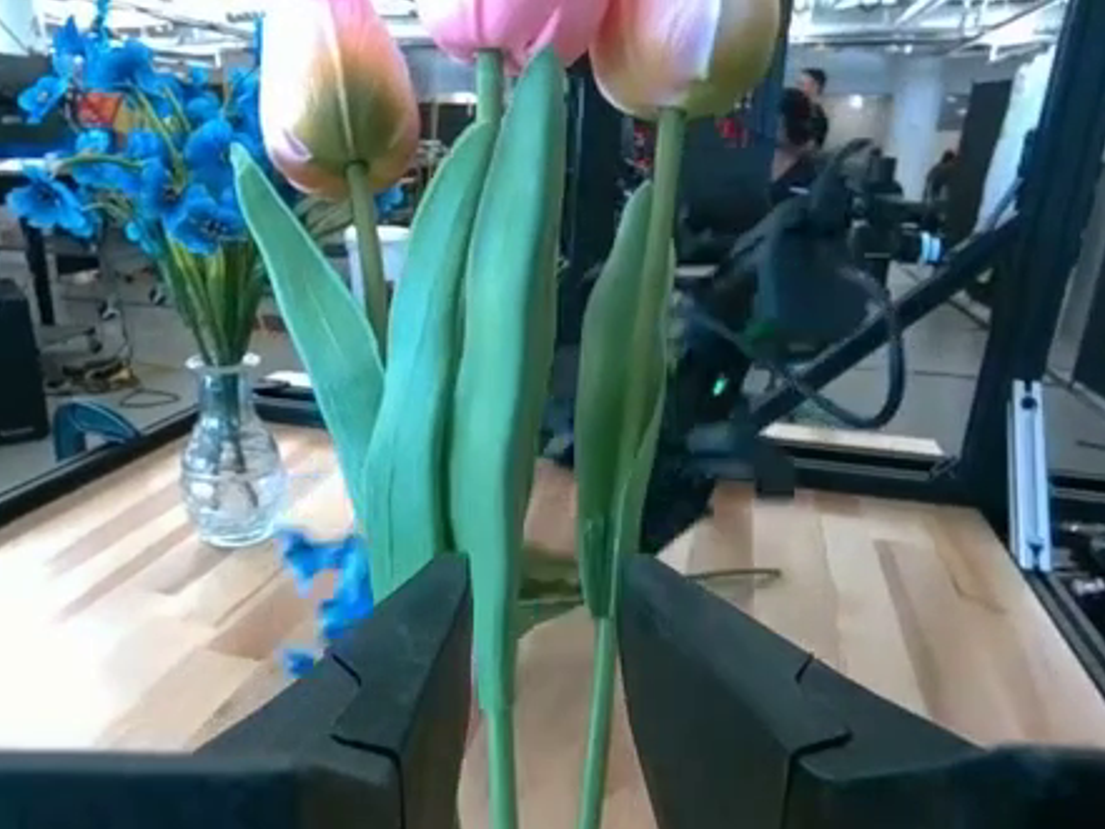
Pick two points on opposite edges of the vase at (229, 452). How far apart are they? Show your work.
Real span ~ 6.1 cm
Edges: (184, 452), (279, 452)
Apparent span = 279 - 184 = 95 px
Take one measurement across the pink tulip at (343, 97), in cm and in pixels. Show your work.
Real span ~ 3.0 cm
Edges: (261, 97), (414, 97)
Apparent span = 414 - 261 = 153 px
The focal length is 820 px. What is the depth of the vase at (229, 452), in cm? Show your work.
Depth = focal length * real span / apparent span = 820 * 6.1 / 95 = 52.7 cm
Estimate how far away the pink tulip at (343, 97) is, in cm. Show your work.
Depth = focal length * real span / apparent span = 820 * 3.0 / 153 = 16.1 cm
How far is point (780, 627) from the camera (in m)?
0.502
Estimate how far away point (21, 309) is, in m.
3.288
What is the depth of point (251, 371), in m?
0.499
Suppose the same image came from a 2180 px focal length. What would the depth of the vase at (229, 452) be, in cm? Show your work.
Depth = focal length * real span / apparent span = 2180 * 6.1 / 95 = 140.0 cm
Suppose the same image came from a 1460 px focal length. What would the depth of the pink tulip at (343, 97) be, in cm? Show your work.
Depth = focal length * real span / apparent span = 1460 * 3.0 / 153 = 28.6 cm
